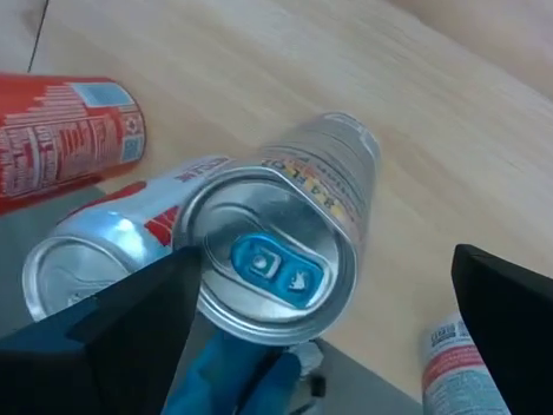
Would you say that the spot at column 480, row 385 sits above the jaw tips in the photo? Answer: No.
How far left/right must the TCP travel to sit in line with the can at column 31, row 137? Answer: Left: 12.6 cm.
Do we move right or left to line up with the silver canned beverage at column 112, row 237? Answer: Left.
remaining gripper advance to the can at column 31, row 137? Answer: About 7.0 cm.
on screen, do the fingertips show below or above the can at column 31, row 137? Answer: Below.
